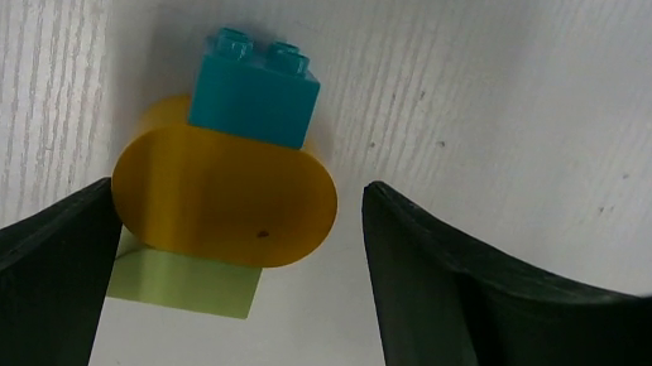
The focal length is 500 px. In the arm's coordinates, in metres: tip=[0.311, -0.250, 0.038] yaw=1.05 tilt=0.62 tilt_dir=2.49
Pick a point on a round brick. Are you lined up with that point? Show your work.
Round brick: at (226, 200)
Going straight down, the gripper lands at: (239, 189)
Gap right in the image ≈ -0.004 m
Gap up in the image ≈ 0.003 m
Image right, in the arm's axes = (cos(yaw), sin(yaw)) = (cos(1.05), sin(1.05)) = (0.498, 0.867)
Image up, in the arm's axes = (-sin(yaw), cos(yaw)) = (-0.867, 0.498)
Move = gap right * image right + gap up * image up = -0.004 * (0.498, 0.867) + 0.003 * (-0.867, 0.498) = (-0.005, -0.002) m
New position = tip + move = (0.311, -0.250) + (-0.005, -0.002) = (0.306, -0.252) m
Length of the move = sqrt((-0.005)^2 + (-0.002)^2) = 0.005 m
Lined up (within 0.02 m)? 0.005 < 0.02, so yes
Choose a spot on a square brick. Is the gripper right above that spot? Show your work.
Square brick: at (253, 91)
Going straight down, the gripper lands at: (239, 189)
Gap right in the image ≈ 0.003 m
Gap up in the image ≈ 0.033 m
Image right, in the arm's axes = (cos(yaw), sin(yaw)) = (cos(1.05), sin(1.05)) = (0.498, 0.867)
Image up, in the arm's axes = (-sin(yaw), cos(yaw)) = (-0.867, 0.498)
Move = gap right * image right + gap up * image up = 0.003 * (0.498, 0.867) + 0.033 * (-0.867, 0.498) = (-0.027, 0.019) m
New position = tip + move = (0.311, -0.250) + (-0.027, 0.019) = (0.284, -0.231) m
Length of the move = sqrt((-0.027)^2 + 0.019^2) = 0.033 m
Lined up (within 0.02 m)? 0.033 >= 0.02, so no
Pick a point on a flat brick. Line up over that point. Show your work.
Flat brick: at (190, 282)
Going straight down, the gripper lands at: (239, 189)
Gap right in the image ≈ -0.015 m
Gap up in the image ≈ -0.027 m
Image right, in the arm's axes = (cos(yaw), sin(yaw)) = (cos(1.05), sin(1.05)) = (0.498, 0.867)
Image up, in the arm's axes = (-sin(yaw), cos(yaw)) = (-0.867, 0.498)
Move = gap right * image right + gap up * image up = -0.015 * (0.498, 0.867) + (-0.027) * (-0.867, 0.498) = (0.016, -0.026) m
New position = tip + move = (0.311, -0.250) + (0.016, -0.026) = (0.327, -0.276) m
Length of the move = sqrt(0.016^2 + (-0.026)^2) = 0.031 m
Lined up already (within 0.02 m)? 0.031 >= 0.02, so no
